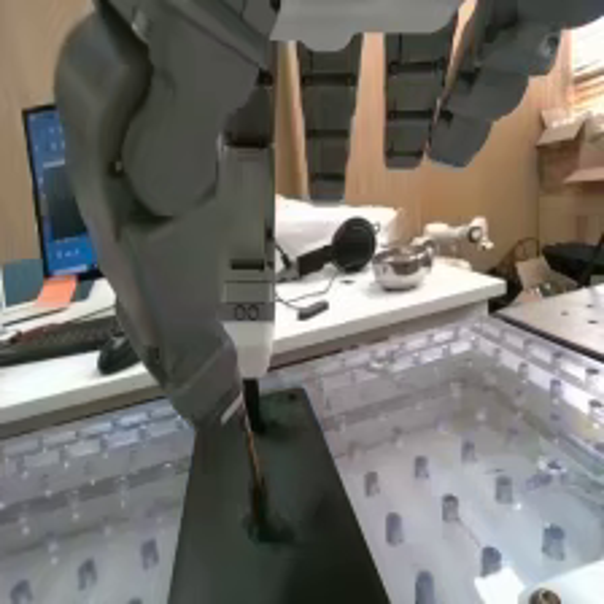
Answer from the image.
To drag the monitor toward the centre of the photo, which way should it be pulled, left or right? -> right
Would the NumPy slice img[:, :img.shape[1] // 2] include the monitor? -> yes
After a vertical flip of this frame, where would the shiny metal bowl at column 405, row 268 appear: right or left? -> right
